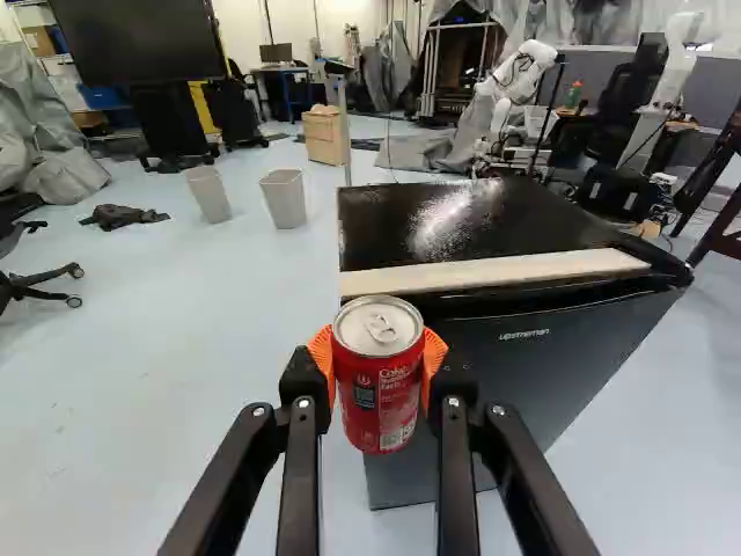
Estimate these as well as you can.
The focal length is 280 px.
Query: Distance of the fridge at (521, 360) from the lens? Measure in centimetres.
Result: It's 41.1 centimetres away.
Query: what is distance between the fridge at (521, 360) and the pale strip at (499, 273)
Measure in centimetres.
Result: 14.1 centimetres or so.
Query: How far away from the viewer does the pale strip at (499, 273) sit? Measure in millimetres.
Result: Estimated at 374 millimetres.
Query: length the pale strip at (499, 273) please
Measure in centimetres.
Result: I'd say 43.0 centimetres.
